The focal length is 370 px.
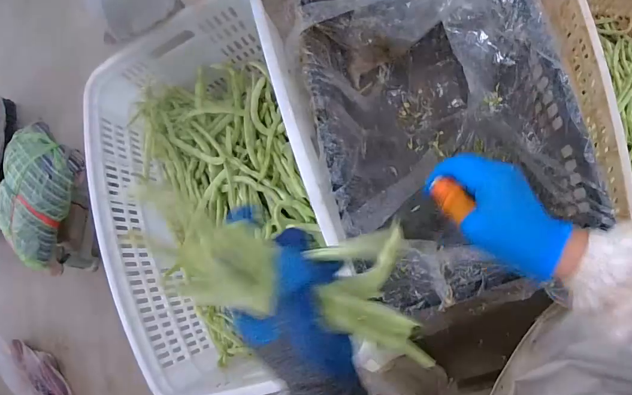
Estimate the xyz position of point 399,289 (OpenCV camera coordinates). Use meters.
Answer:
(0.099, 0.115, 0.443)

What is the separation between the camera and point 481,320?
0.68 metres

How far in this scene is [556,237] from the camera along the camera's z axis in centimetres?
25.8

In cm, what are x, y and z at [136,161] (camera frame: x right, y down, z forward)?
(-40.0, -6.3, 73.8)

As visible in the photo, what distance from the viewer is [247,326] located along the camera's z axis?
24.5 cm

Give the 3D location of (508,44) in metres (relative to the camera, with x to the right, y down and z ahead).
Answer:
(0.292, -0.241, 0.484)

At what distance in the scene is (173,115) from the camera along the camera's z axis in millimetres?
774

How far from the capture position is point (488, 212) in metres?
0.29

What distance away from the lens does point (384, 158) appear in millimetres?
581

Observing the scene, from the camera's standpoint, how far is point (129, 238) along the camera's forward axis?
636 millimetres

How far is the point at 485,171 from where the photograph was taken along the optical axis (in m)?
0.29

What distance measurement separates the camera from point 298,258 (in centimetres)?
24.8

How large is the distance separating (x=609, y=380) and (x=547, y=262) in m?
0.25
